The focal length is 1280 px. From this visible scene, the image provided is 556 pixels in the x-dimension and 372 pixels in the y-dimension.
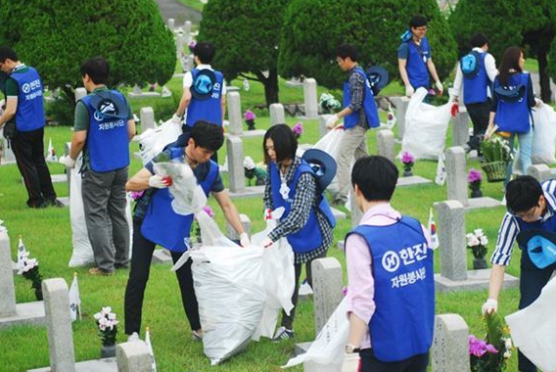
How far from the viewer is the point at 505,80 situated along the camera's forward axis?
1394cm

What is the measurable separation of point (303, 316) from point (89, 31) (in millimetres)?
11701

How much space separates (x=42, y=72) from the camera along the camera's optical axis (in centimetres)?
2051

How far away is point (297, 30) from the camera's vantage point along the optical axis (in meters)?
21.4

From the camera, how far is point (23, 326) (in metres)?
10.2

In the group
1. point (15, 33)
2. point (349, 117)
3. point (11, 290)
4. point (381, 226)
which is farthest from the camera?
point (15, 33)

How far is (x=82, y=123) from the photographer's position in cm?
1145

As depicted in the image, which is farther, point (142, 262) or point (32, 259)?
point (32, 259)

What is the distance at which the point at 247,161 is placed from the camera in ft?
51.1

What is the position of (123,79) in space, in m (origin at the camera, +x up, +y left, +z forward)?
(1.75, 2.54, 21.03)

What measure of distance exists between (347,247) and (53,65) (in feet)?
48.9

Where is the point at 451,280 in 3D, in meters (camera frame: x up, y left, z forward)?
(-0.81, -1.49, 10.97)

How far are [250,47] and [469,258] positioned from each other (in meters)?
11.7

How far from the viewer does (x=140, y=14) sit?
21187 millimetres

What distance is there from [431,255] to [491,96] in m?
8.59

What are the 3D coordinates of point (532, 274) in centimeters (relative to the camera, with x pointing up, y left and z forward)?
(-56, -162, 813)

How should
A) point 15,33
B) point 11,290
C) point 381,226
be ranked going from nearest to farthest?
1. point 381,226
2. point 11,290
3. point 15,33

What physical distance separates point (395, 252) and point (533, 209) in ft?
5.47

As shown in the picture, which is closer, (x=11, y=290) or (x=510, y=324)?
(x=510, y=324)

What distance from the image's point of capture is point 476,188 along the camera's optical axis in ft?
47.9

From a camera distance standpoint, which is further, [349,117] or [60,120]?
[60,120]

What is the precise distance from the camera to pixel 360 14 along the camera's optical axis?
21.1 meters

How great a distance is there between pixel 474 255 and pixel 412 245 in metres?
5.14
